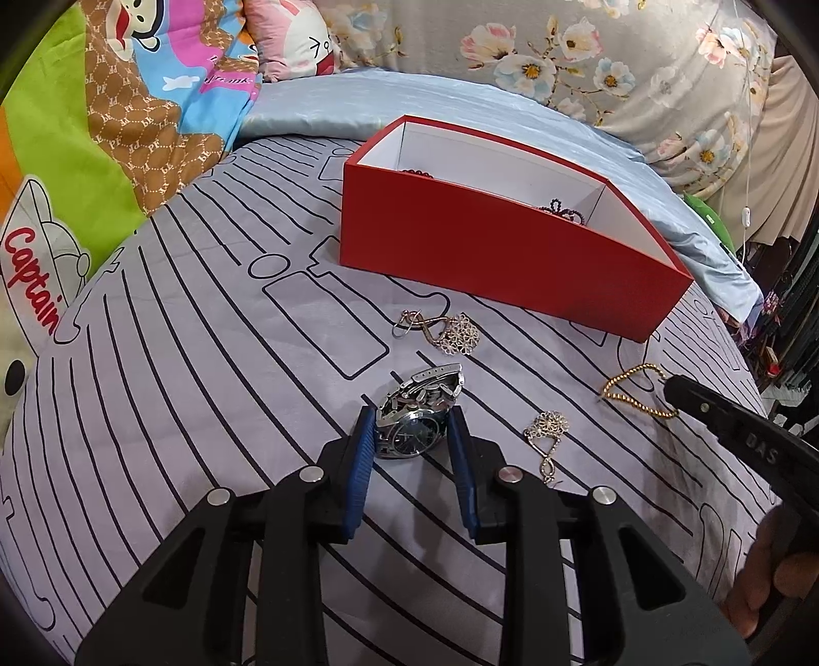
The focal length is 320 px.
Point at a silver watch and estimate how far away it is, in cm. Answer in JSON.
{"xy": [410, 419], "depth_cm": 11.7}
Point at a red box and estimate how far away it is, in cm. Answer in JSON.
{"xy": [470, 230], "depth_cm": 15.5}
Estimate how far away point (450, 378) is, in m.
0.138
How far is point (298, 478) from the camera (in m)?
0.076
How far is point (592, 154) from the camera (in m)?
0.564
